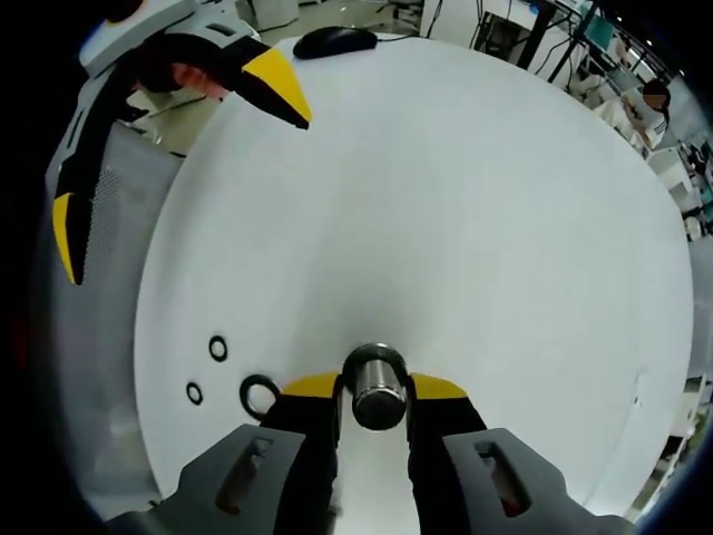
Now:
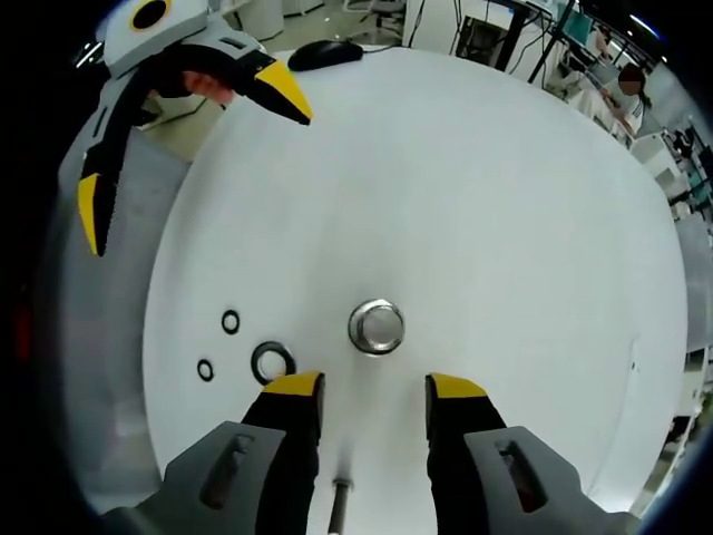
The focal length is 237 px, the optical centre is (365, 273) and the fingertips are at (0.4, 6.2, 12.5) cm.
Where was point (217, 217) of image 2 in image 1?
[206, 226]
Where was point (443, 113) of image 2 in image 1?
[462, 112]
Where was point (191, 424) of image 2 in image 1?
[182, 442]
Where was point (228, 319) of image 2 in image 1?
[215, 345]
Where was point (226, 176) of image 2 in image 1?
[217, 178]
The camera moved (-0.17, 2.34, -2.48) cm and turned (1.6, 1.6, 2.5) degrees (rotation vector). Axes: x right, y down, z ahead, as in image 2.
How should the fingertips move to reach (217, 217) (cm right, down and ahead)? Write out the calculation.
In image 1: (206, 226)
Lens distortion: too large to triangulate
Depth ≈ 18.0 cm
Right of the camera ≈ -13.3 cm
Down from the camera ≈ -5.0 cm
Offset = (right, down, depth) - fingertips = (-13.3, -5.0, 18.0) - (0.4, 6.2, 12.5) = (-13.7, -11.2, 5.5) cm
Would closing now pinch that exact spot? no
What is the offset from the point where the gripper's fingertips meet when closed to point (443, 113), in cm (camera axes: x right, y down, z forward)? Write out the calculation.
In image 1: (462, 112)
Lens distortion: too large to triangulate
Depth ≈ 20.7 cm
Right of the camera ≈ 8.7 cm
Down from the camera ≈ -17.6 cm
Offset = (right, down, depth) - fingertips = (8.7, -17.6, 20.7) - (0.4, 6.2, 12.5) = (8.3, -23.8, 8.2) cm
Would closing now pinch that exact spot? no
